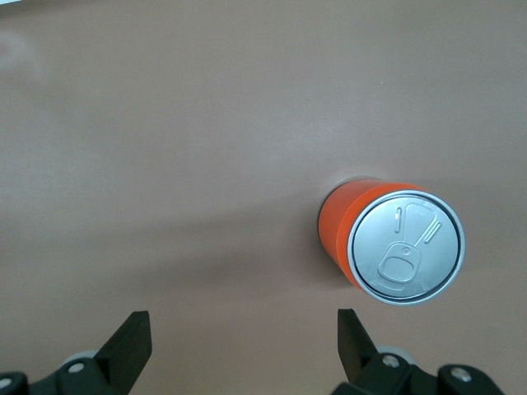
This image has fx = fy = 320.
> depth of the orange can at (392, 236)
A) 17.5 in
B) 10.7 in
A)
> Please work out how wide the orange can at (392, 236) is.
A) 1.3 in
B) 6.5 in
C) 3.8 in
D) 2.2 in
B)
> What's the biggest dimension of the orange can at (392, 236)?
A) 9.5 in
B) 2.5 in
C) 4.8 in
A)
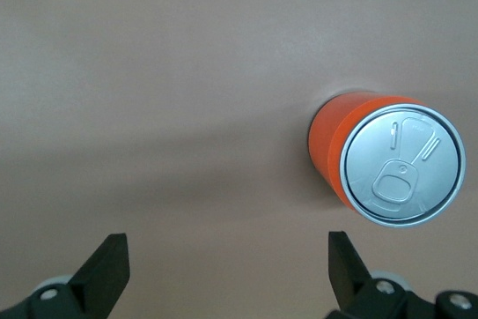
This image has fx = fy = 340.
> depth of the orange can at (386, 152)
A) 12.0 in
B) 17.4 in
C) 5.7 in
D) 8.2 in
B)
